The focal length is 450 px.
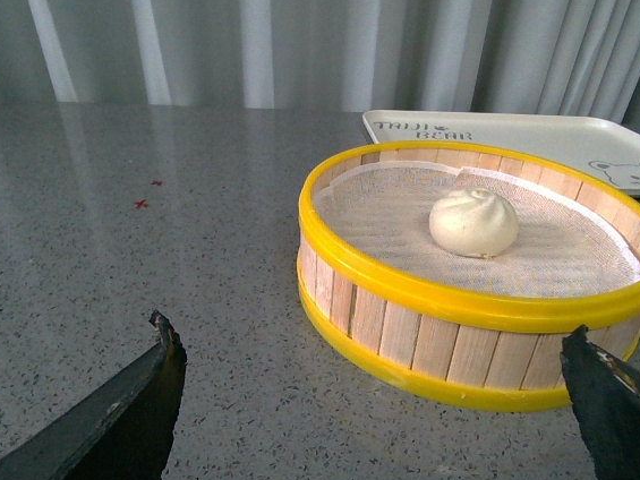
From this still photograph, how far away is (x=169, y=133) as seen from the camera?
23.16 inches

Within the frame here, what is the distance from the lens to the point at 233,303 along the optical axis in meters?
0.290

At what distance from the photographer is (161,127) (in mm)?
607

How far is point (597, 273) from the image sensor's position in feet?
0.927

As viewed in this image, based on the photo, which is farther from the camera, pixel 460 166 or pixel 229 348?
pixel 460 166

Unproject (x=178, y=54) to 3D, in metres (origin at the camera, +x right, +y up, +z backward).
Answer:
(-0.207, 0.271, -0.672)

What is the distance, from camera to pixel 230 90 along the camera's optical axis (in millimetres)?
715

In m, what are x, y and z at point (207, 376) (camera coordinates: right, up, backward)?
(-0.059, -0.072, -0.236)

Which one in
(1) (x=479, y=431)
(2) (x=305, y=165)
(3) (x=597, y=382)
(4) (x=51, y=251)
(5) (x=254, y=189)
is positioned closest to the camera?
(3) (x=597, y=382)

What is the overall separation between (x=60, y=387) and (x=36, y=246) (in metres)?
0.159

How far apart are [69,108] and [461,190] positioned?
615mm

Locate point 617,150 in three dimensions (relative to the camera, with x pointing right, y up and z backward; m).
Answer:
(0.406, 0.123, -0.607)

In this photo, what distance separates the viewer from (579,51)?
2.203 feet

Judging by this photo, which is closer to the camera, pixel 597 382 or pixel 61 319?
pixel 597 382

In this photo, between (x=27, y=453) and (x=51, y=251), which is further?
(x=51, y=251)

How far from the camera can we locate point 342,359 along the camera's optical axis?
0.249 meters

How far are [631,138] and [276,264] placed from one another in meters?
0.588

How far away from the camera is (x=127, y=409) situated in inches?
2.92

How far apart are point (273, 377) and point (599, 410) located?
0.176 m

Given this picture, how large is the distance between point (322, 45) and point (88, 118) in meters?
0.351

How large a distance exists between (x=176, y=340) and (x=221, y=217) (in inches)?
11.94

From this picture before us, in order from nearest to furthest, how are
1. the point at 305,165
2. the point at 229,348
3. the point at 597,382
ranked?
the point at 597,382, the point at 229,348, the point at 305,165

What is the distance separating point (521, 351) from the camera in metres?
0.200
